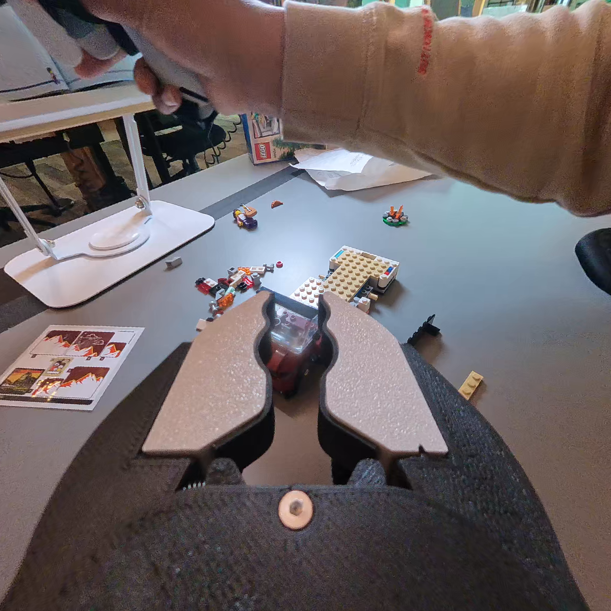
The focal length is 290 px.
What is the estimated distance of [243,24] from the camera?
0.176 m

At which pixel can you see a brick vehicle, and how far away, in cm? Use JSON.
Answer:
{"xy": [294, 330], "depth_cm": 19.9}

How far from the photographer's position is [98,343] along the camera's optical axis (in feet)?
0.821

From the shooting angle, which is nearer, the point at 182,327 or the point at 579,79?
the point at 579,79

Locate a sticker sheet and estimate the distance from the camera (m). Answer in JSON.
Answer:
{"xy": [61, 364], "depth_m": 0.234}

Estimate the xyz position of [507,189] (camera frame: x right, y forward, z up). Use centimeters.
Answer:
(15.9, 23.5, 9.1)

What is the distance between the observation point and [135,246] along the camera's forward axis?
359 mm

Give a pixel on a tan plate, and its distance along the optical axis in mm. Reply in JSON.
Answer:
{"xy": [472, 384], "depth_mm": 206}

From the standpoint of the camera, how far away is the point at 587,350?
231mm

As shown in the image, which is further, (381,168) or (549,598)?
(381,168)

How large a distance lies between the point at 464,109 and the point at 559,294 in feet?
0.654

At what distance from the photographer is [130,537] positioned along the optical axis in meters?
0.044

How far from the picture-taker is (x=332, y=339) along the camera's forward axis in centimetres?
9.7

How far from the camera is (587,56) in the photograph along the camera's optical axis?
180 mm

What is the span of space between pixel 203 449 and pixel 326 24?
0.234 metres

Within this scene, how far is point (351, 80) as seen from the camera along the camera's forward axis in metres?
0.189

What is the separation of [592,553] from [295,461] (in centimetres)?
15.4

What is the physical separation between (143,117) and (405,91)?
1533mm

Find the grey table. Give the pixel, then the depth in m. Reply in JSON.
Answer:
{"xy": [491, 269], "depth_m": 0.312}

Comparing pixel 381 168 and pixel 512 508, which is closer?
pixel 512 508

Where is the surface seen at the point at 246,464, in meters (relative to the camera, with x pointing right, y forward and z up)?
(-0.016, 0.073, -0.042)
